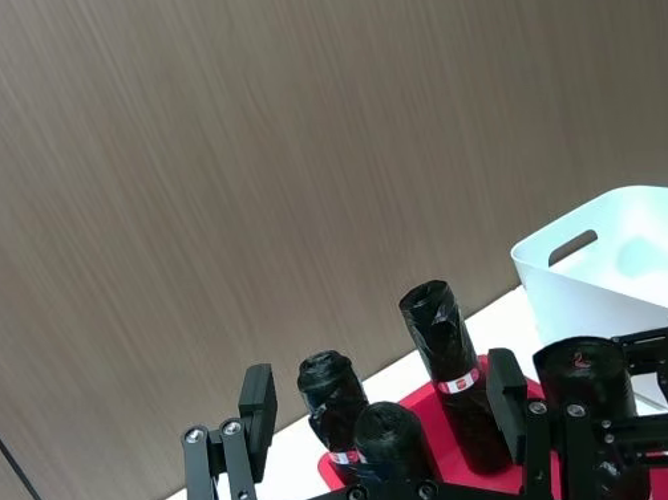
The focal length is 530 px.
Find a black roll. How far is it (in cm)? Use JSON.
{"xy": [391, 444], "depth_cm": 27.4}
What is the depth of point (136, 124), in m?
0.473
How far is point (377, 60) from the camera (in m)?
0.567
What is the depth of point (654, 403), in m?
0.451
